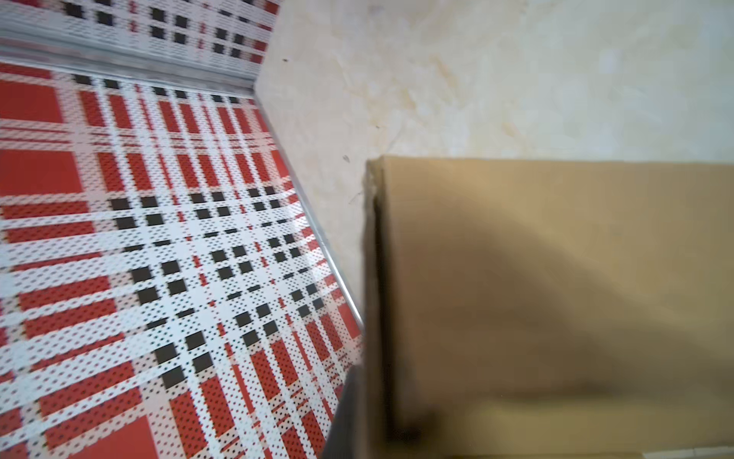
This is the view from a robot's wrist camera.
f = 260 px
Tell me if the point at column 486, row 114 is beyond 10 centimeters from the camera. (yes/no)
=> Yes.
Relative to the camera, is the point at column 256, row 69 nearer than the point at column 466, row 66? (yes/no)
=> No.
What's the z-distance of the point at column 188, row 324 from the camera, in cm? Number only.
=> 36.8
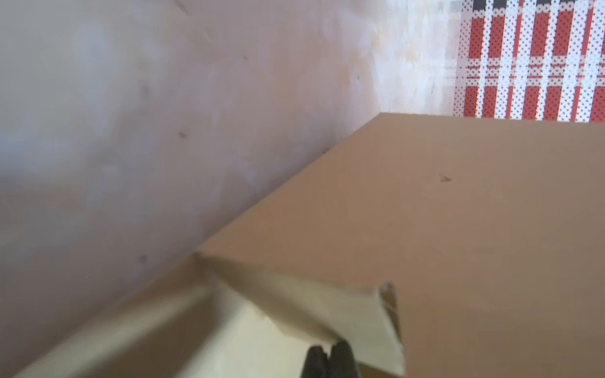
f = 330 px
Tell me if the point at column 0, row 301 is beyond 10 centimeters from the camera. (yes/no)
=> No.
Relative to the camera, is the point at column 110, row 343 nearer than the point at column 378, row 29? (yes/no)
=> Yes.
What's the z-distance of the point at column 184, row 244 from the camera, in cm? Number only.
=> 10.9
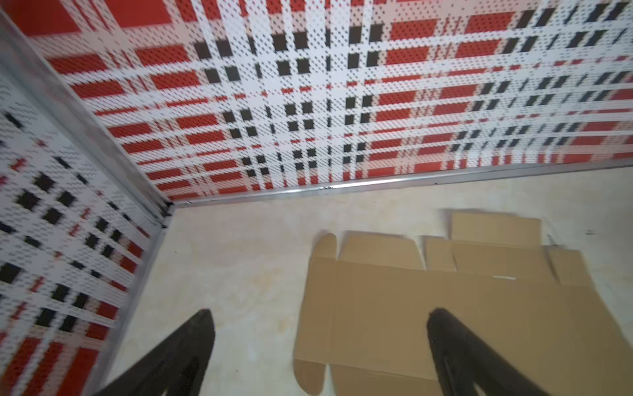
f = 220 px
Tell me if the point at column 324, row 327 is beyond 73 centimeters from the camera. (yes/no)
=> No.
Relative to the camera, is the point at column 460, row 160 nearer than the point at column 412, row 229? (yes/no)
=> No.
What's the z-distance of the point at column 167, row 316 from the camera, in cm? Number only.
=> 35.5
